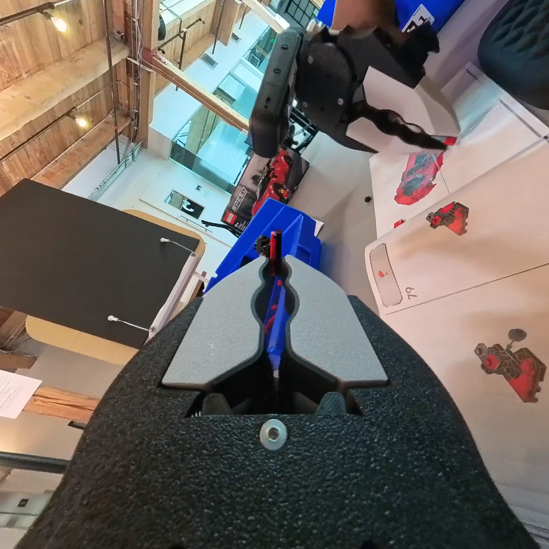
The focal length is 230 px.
how far the point at (15, 114) from the point at (235, 540)
[A] 6.59 m [B] 16.31 m [C] 4.19 m [D] 10.37 m
[C]
Could you work out the distance between the point at (24, 122) and the point at (73, 363)?
[A] 6.90 m [B] 3.62 m
[B]
depth from camera for the point at (298, 396)
[A] 0.41 m [B] 0.20 m
[B]
